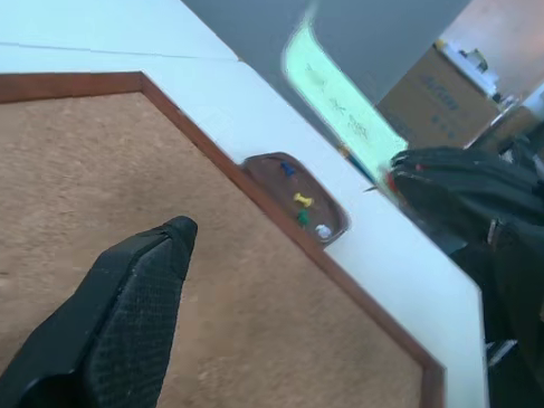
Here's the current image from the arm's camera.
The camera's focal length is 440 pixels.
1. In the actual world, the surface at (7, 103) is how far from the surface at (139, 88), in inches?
3.9 in.
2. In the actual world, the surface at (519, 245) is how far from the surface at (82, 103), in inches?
9.2 in.
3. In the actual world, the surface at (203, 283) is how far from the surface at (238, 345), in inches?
1.3 in.
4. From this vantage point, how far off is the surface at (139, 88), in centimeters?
29.6 cm.
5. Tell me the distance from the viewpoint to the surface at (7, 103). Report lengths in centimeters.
20.9 cm.
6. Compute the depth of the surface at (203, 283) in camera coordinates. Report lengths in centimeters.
20.8 cm.
